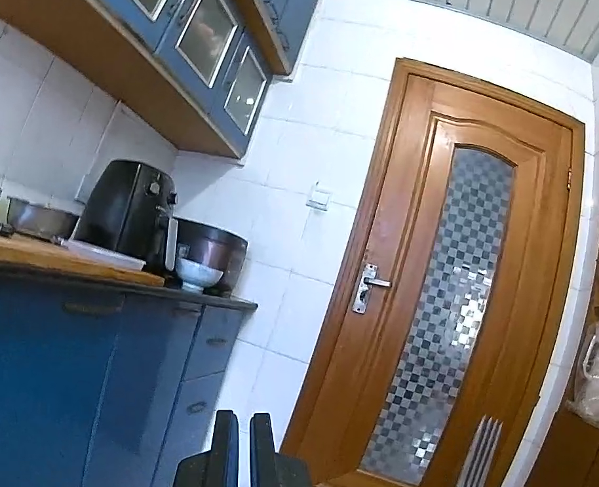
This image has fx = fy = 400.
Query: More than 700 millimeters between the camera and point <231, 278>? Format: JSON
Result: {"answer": true}
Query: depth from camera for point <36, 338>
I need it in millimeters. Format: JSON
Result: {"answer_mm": 505}
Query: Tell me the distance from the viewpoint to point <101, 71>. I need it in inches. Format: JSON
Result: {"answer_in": 39.3}
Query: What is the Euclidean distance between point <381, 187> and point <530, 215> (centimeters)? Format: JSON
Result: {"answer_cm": 60.2}
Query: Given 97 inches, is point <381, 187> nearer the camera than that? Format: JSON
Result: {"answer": true}
